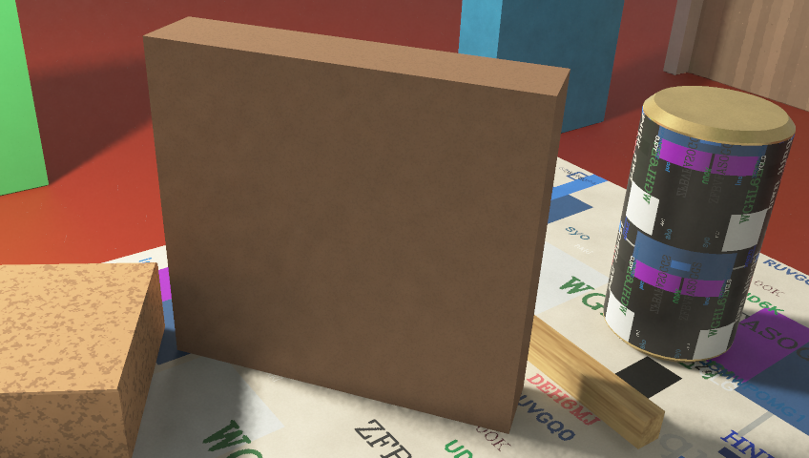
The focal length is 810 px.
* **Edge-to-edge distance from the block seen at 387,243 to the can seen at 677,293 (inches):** 2.5
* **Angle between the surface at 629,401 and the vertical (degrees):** 90
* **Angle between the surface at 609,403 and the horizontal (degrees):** 90
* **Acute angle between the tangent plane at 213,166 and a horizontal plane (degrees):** 90
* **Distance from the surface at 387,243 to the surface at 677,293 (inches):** 5.7
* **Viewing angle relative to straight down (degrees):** 61
